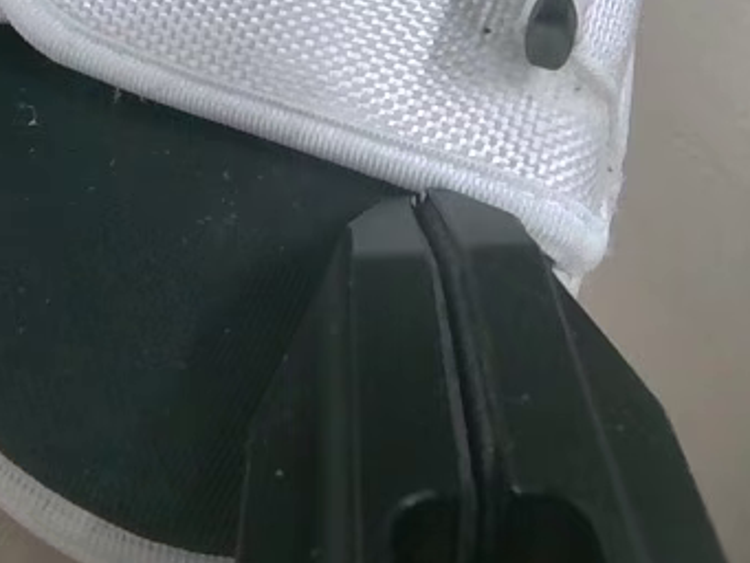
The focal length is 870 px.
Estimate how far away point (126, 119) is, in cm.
10.8
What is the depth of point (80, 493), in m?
0.090
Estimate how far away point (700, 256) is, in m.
0.111
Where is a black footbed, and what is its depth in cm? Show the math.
Position in the image: (108, 258)
Edge pixels: (11, 460), (159, 105)
Size in the image = √((159 − 11)² + (460 − 105)²) = 385 px
Real size ≈ 4.4 cm
Distance from the camera = focal length × real size ÷ size in the image = 870 × 4.4 ÷ 385 = 9.9 cm
